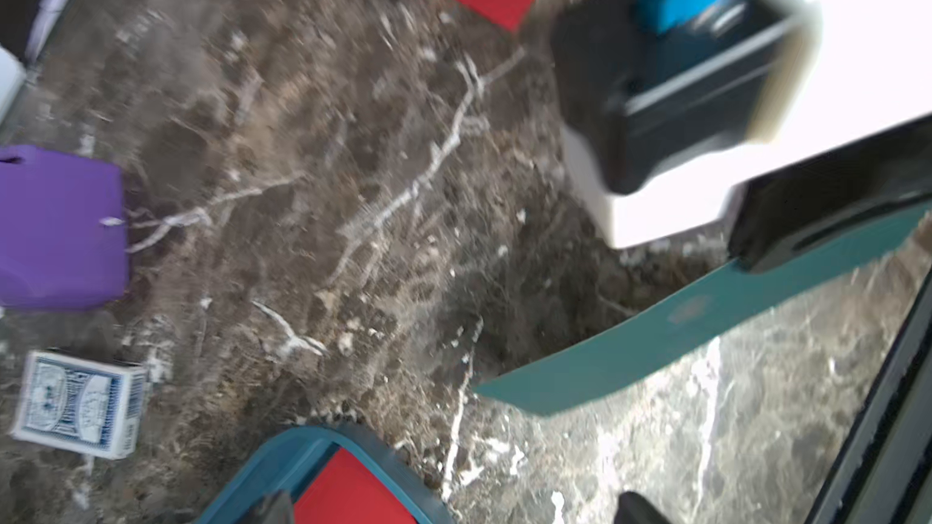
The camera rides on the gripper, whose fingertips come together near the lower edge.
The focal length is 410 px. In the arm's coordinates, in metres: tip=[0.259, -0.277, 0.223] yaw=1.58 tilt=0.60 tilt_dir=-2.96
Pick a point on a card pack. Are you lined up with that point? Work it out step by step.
Card pack: pixel (78, 406)
Going straight down, the gripper lands at: (476, 386)
Offset right in the image ≈ -0.309 m
Offset up in the image ≈ -0.014 m
Image right, in the arm's axes = (cos(yaw), sin(yaw)) = (cos(1.58), sin(1.58)) = (-0.009, 1.000)
Image up, in the arm's axes = (-sin(yaw), cos(yaw)) = (-1.000, -0.009)
Move = offset right × image right + offset up × image up = -0.309 × (-0.009, 1.000) + (-0.014) × (-1.000, -0.009) = (0.017, -0.309) m
Target = tip + move = (0.259, -0.277) + (0.017, -0.309) = (0.276, -0.586) m
Distance to move = √(0.017² + (-0.309)²) = 0.309 m
Lined up (within 0.02 m)? 0.309 ≥ 0.02, so no
